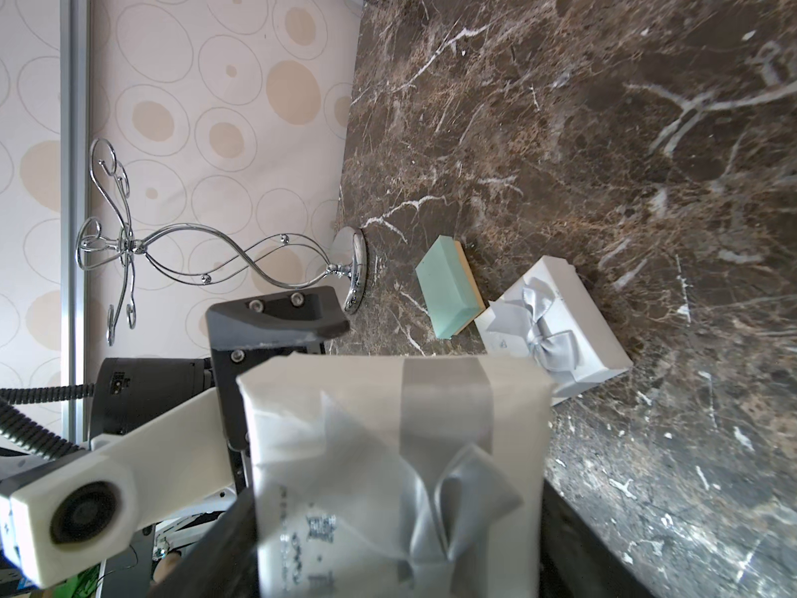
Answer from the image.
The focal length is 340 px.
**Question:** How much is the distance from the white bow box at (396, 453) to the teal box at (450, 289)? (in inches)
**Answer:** 9.5 in.

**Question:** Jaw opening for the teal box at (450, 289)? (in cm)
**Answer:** 5.4 cm.

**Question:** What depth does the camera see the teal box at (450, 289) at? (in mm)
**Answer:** 306 mm.

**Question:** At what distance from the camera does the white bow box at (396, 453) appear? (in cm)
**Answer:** 7.3 cm.

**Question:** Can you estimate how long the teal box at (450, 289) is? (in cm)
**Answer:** 8.3 cm.

